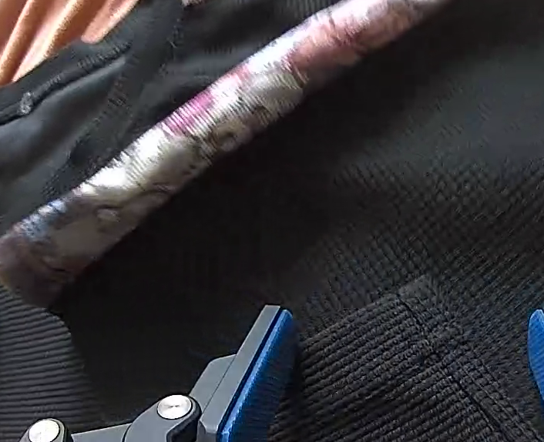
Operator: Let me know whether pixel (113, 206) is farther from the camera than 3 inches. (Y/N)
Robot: Y.
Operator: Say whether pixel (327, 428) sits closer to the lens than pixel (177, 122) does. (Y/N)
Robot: Y.
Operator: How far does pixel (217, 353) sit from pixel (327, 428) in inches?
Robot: 1.6 inches.
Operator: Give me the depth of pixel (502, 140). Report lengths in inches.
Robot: 4.9 inches.
